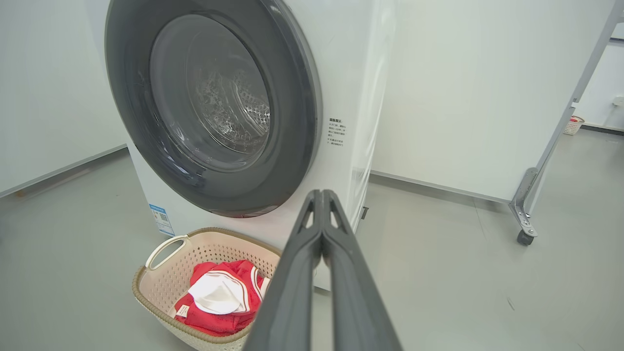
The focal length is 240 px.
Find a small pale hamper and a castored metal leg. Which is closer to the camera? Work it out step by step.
Small pale hamper: pixel (217, 245), depth ~ 60.4 cm
Castored metal leg: pixel (527, 234), depth ~ 79.1 cm
Compare the depths: 60.4 < 79.1
Closer: small pale hamper
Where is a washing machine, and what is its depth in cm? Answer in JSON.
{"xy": [247, 77], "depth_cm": 40.8}
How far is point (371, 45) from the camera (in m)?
0.315
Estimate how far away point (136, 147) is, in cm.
52.8
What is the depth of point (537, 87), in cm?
68.7
